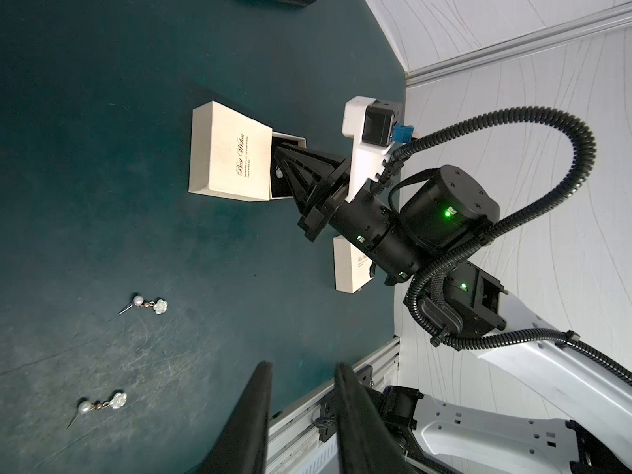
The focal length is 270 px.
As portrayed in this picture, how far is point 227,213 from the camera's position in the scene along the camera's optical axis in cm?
29.4

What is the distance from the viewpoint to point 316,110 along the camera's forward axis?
416 mm

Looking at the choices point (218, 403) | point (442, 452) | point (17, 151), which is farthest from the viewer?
point (442, 452)

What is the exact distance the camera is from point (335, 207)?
0.874 ft

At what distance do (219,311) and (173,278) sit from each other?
0.215ft

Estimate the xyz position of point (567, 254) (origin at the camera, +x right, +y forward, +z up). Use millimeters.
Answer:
(538, 595, -34)

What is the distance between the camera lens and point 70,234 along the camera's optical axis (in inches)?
7.31

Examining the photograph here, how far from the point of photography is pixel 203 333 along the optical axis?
0.911ft

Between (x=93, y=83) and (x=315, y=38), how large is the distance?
1.084 feet

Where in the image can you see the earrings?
[139, 301]

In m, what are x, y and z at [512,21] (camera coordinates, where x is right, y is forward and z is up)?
(0.431, 0.589, 0.444)

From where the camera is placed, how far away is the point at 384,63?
24.81 inches

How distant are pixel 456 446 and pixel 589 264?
463 millimetres

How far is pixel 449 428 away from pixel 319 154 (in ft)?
1.380

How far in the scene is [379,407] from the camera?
1.611 ft

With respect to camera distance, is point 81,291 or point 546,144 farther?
point 546,144

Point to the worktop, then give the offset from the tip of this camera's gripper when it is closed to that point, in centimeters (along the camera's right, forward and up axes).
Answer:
(52, 164), offset (-18.0, 7.9, 9.5)

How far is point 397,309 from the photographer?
0.769 m

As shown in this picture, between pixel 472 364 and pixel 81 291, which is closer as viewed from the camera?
pixel 81 291
